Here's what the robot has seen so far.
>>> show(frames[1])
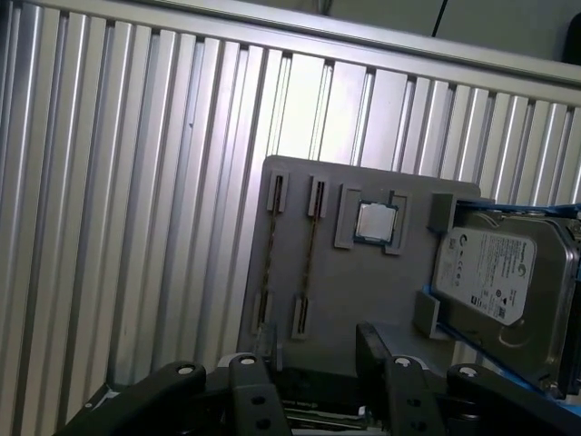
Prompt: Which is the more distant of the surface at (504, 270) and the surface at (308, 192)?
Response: surface at (308, 192)

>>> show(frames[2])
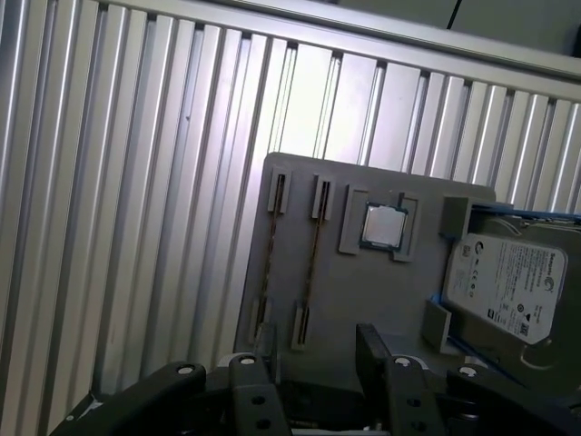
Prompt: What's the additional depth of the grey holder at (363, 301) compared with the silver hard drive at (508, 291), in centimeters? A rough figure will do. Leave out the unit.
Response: 8

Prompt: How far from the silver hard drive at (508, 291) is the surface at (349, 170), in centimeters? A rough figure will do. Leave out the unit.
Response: 15

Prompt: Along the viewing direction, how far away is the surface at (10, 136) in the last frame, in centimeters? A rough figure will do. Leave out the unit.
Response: 30

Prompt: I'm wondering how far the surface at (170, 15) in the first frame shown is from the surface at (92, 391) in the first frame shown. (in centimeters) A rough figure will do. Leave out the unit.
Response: 36

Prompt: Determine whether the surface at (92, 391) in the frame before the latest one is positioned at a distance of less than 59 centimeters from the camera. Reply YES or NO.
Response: YES.

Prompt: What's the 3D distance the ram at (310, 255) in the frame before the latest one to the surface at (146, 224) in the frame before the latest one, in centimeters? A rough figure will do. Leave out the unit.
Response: 15

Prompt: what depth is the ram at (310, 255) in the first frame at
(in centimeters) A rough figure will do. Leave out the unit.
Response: 33

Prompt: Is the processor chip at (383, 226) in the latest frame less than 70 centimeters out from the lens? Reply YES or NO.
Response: YES.

